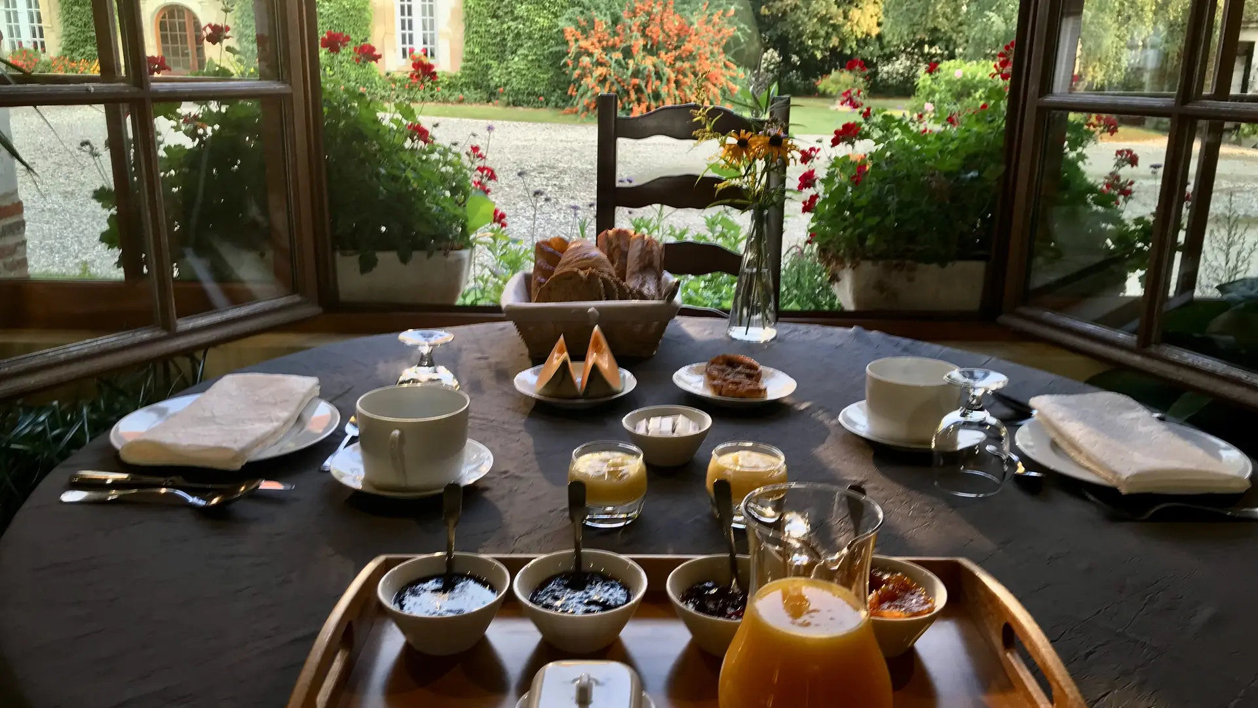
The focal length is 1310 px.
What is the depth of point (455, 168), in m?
2.742
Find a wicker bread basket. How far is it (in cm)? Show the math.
Location: (582, 318)
Edges: (502, 310), (667, 325)
Apparent size = √((667 - 502)² + (325 - 310)²) = 166 px
True size ≈ 21.9 cm
Depth = focal length × true size / apparent size = 1310 × 21.9 / 166 = 172.8 cm
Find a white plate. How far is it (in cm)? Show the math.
Location: (291, 441)
Edges: (114, 423), (336, 426)
Apparent size = √((336 - 114)² + (426 - 423)²) = 222 px
True size ≈ 24.7 cm
Depth = focal length × true size / apparent size = 1310 × 24.7 / 222 = 145.8 cm
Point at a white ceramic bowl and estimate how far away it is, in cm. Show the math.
Location: (580, 624)
Edges: (519, 604), (645, 592)
Apparent size = √((645 - 519)² + (604 - 592)²) = 127 px
True size ≈ 10.1 cm
Depth = focal length × true size / apparent size = 1310 × 10.1 / 127 = 104.2 cm
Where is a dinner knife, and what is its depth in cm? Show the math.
Location: (154, 480)
Edges: (71, 478), (292, 488)
Apparent size = √((292 - 71)² + (488 - 478)²) = 221 px
True size ≈ 22.3 cm
Depth = focal length × true size / apparent size = 1310 × 22.3 / 221 = 132.2 cm
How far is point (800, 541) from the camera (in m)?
0.994
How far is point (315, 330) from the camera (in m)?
2.727
